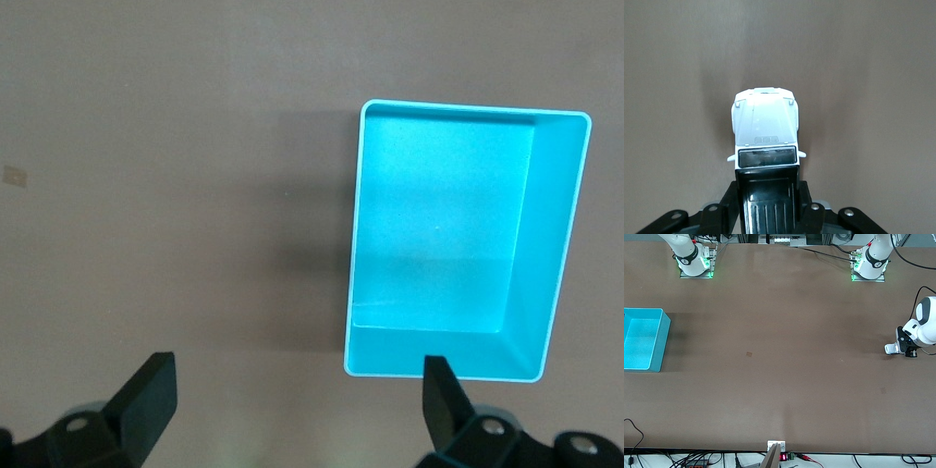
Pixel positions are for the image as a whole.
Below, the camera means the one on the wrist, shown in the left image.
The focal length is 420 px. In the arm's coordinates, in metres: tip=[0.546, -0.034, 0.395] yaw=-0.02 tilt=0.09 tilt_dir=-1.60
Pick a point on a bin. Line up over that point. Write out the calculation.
Bin: pixel (460, 233)
Where the gripper would land: (320, 197)
Error right in the image ~ 0.186 m
Error up in the image ~ -0.051 m
Image right, in the arm's axes = (cos(yaw), sin(yaw)) = (cos(-0.02), sin(-0.02)) = (1.000, -0.020)
Image up, in the arm's axes = (-sin(yaw), cos(yaw)) = (0.020, 1.000)
Move = error right * image right + error up * image up = 0.186 * (1.000, -0.020) + (-0.051) * (0.020, 1.000) = (0.185, -0.055) m
Target = tip + move = (0.546, -0.034) + (0.185, -0.055) = (0.731, -0.089) m
Length of the move = sqrt(0.185**2 + (-0.055)**2) = 0.193 m
Already lined up (within 0.02 m)? 0.193 >= 0.02, so no
